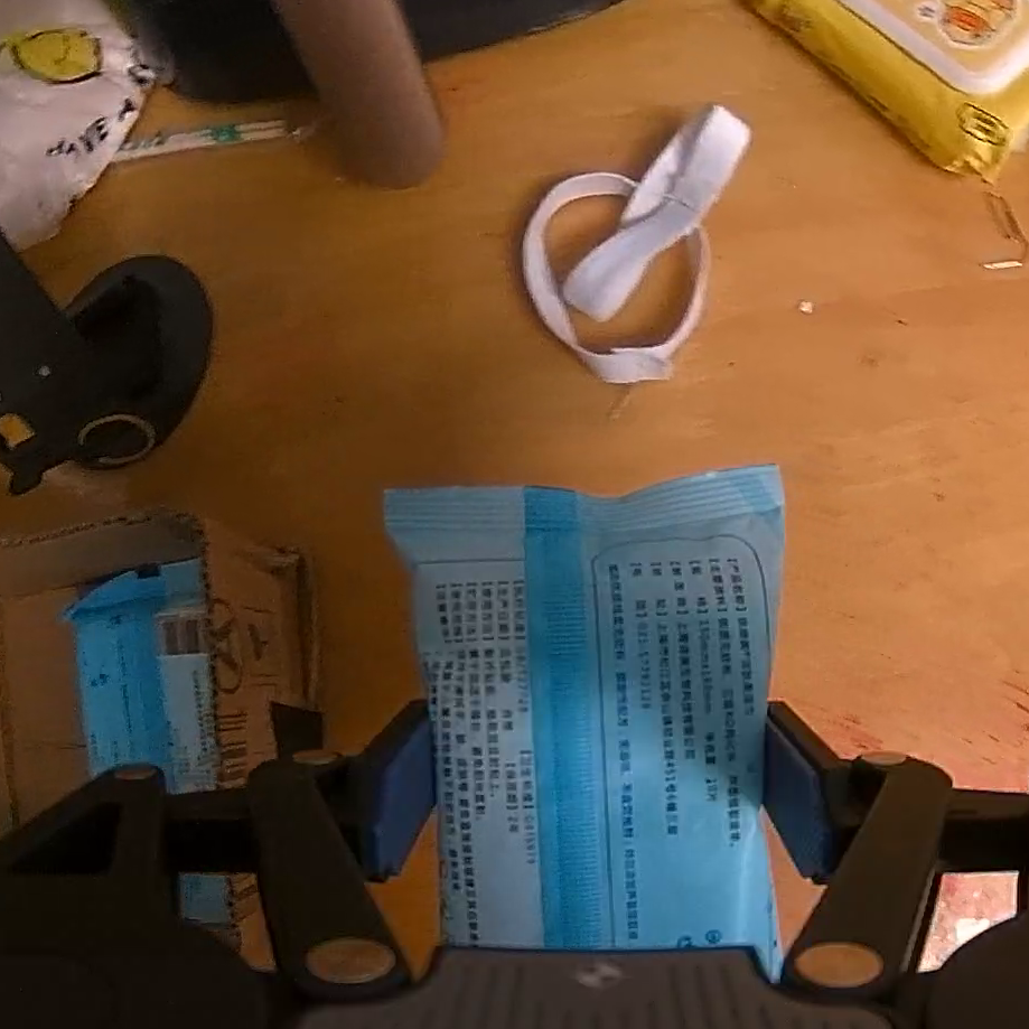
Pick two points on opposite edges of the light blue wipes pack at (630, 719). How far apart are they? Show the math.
Actual span: about 4.8 cm
Endpoints: (431, 719), (764, 719)
Span in pixels = 764 - 431 = 333 px
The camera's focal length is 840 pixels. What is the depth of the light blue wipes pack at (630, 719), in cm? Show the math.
Distance = focal length * actual span / span in pixels = 840 * 4.8 / 333 = 12.1 cm
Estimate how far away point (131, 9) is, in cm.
25.1
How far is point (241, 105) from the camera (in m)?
0.32
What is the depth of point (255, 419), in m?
0.29
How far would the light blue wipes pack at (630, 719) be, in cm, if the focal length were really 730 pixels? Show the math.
Distance = focal length * actual span / span in pixels = 730 * 4.8 / 333 = 10.5 cm
